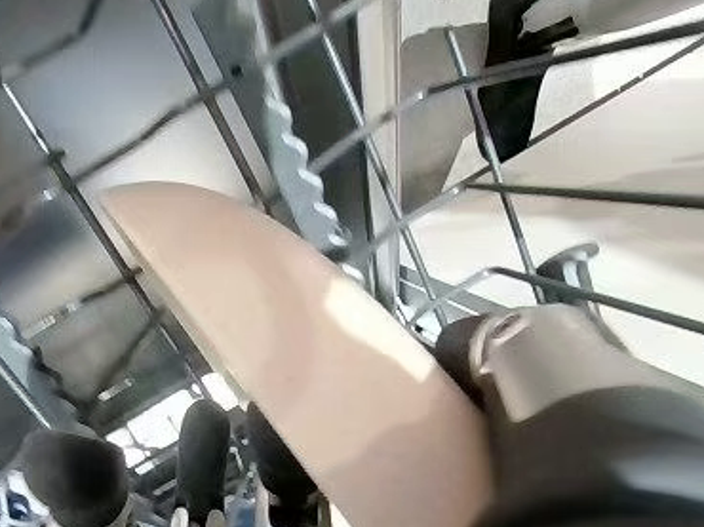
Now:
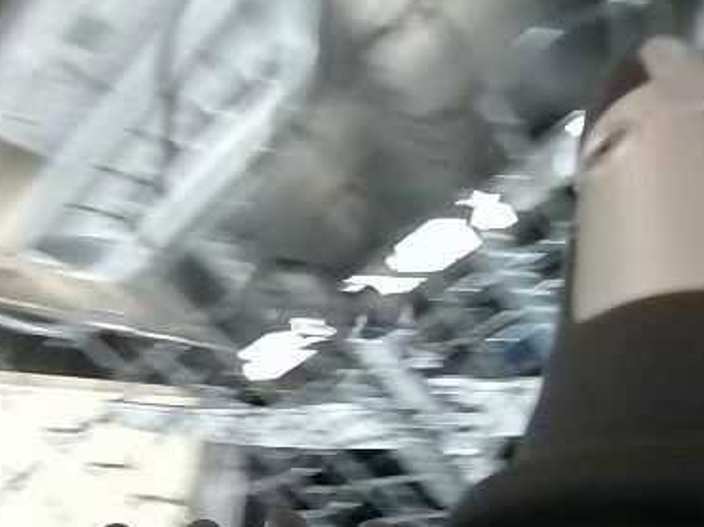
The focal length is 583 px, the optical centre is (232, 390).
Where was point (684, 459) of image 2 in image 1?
on the gripper
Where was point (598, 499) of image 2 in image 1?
on the gripper
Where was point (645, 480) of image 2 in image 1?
on the gripper
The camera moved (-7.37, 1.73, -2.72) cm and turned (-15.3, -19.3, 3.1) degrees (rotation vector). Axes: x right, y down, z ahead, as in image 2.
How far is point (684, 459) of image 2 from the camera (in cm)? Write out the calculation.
In image 1: it moves with the camera, so can't triangulate
Estimated depth: about 5.6 cm
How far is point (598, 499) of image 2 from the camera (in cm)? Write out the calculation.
In image 1: it moves with the camera, so can't triangulate
Estimated depth: about 5.7 cm
